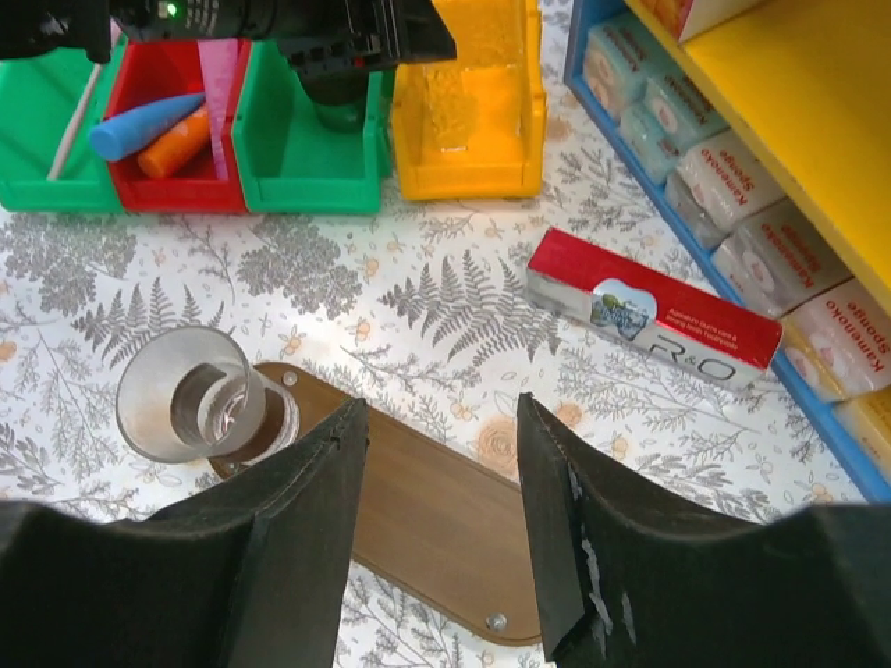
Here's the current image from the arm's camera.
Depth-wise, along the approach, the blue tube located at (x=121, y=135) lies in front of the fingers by 33.2 cm.
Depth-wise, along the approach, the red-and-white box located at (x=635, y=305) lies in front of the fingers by 19.7 cm.
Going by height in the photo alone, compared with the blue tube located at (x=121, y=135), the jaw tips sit lower.
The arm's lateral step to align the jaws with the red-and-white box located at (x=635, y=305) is 14.0 cm to the right.
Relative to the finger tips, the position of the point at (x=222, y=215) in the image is higher.
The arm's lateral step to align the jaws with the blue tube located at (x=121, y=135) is 26.6 cm to the left.
